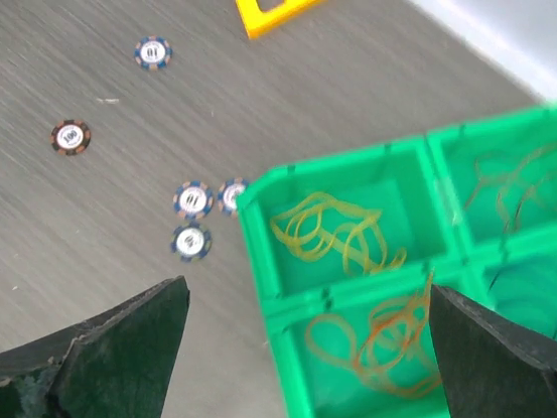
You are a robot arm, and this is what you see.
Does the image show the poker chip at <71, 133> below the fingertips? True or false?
false

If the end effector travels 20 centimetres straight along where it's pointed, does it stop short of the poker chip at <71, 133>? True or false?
true

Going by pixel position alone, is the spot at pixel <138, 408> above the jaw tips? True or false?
false

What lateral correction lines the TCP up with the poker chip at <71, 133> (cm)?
left 25.5 centimetres

